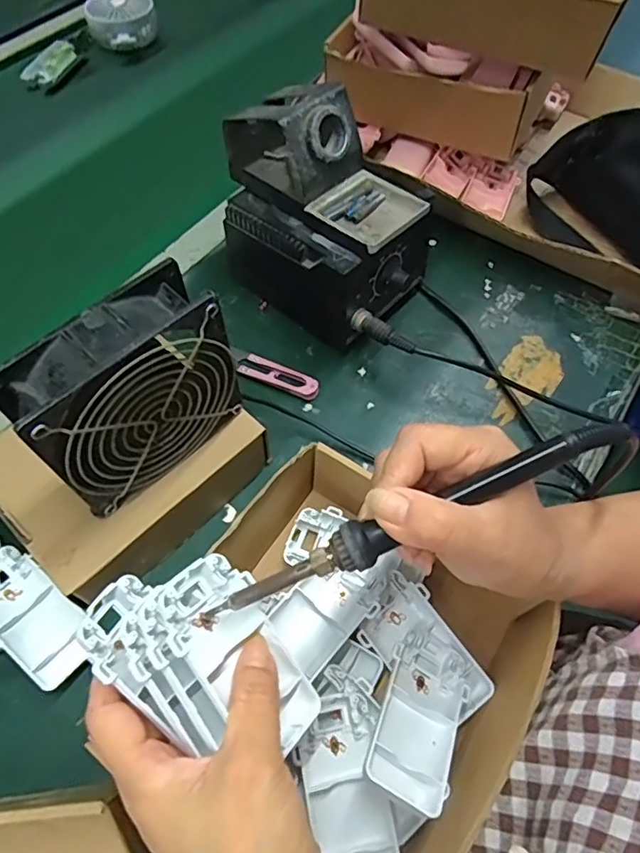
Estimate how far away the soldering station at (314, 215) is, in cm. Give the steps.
Endpoints: (337, 83), (337, 349)
Real size ≈ 22.0 cm
Apparent size = 349 - 83 = 266 px
Focal length ≈ 560 px
Distance from the camera = focal length · real size / apparent size = 560 · 22.0 / 266 = 46.3 cm
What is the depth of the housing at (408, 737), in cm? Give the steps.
Endpoints: (443, 650), (402, 800)
Real size ≈ 8.9 cm
Apparent size = √((443 - 402)² + (800 - 650)²) = 156 px
Distance from the camera = focal length · real size / apparent size = 560 · 8.9 / 156 = 31.9 cm
